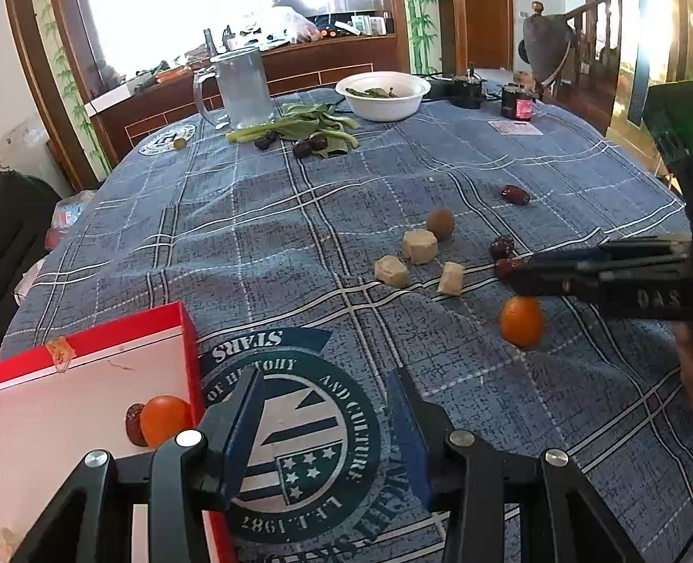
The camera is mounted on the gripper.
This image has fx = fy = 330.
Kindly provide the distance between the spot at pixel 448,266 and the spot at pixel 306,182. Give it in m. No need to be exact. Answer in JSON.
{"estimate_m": 0.19}
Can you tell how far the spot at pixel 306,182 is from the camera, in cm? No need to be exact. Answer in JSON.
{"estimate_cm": 35}
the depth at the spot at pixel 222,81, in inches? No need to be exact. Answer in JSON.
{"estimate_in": 17}
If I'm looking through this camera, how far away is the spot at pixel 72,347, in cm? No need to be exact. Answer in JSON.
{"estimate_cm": 19}
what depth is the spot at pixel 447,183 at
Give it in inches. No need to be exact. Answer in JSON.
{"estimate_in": 12}
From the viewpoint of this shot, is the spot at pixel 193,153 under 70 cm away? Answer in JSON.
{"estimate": true}
